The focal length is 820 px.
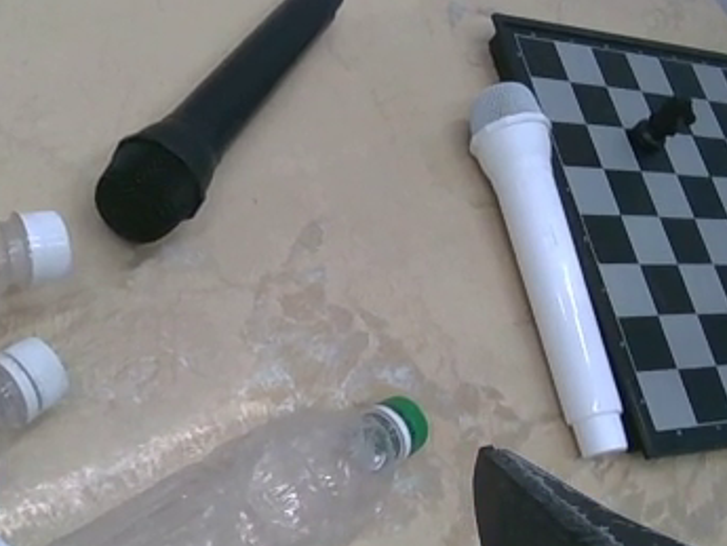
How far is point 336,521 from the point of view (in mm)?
351

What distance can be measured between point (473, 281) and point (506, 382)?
0.064 meters

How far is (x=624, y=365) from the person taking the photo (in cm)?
49.9

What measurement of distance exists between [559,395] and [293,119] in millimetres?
222

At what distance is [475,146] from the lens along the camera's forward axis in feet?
1.741

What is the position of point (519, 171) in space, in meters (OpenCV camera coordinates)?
(0.092, -0.060, 0.511)

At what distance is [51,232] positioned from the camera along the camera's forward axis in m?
0.326

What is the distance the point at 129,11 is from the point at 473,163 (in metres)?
0.232

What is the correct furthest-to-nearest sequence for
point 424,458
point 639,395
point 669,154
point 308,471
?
point 669,154 → point 639,395 → point 424,458 → point 308,471

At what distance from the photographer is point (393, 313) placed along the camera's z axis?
0.460 meters

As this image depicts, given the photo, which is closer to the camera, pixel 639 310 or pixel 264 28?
pixel 264 28

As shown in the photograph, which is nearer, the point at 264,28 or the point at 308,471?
the point at 308,471

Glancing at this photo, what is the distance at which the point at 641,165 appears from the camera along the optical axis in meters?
0.595

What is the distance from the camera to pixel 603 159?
578 millimetres

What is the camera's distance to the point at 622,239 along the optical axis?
0.549m

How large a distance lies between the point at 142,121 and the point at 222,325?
122 millimetres

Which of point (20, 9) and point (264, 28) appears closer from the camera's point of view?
point (20, 9)

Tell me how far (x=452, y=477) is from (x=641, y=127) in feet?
1.010

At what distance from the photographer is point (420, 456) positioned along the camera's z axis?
42.7 centimetres

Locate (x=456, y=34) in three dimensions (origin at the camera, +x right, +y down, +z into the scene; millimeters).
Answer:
(64, -167, 598)

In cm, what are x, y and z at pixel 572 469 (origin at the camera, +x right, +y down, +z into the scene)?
(11.7, 11.1, 47.2)

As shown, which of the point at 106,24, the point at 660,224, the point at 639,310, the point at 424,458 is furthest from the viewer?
the point at 660,224

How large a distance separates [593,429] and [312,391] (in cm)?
16.2
